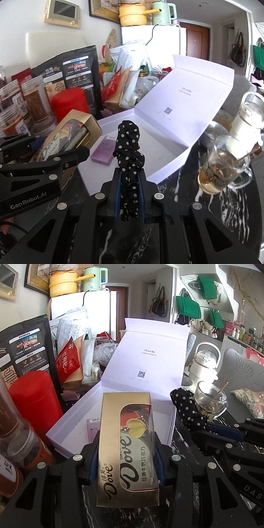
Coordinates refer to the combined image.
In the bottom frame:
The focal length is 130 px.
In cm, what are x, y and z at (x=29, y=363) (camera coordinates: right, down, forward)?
(-24.6, -8.4, 22.0)

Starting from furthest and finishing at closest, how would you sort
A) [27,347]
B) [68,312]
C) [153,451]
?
[68,312]
[27,347]
[153,451]

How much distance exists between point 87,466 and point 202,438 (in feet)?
0.375

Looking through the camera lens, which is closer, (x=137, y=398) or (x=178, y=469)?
(x=178, y=469)

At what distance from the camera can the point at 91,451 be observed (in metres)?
0.082

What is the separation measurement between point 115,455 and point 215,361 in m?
0.432

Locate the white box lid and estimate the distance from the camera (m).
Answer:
(146, 353), 0.369 m

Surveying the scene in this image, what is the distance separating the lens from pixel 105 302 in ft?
2.455

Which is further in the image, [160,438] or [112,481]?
[160,438]

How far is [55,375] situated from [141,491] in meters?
0.348

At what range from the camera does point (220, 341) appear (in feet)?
5.129

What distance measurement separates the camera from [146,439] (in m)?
0.091

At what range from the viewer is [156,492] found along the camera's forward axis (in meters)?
0.068

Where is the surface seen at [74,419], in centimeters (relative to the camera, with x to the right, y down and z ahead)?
(-13.9, 5.5, 27.4)

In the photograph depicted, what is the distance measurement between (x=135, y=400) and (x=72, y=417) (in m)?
0.217

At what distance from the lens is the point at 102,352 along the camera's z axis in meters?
0.371

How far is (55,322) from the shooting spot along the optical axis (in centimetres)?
41.2

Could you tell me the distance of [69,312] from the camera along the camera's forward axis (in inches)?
15.94
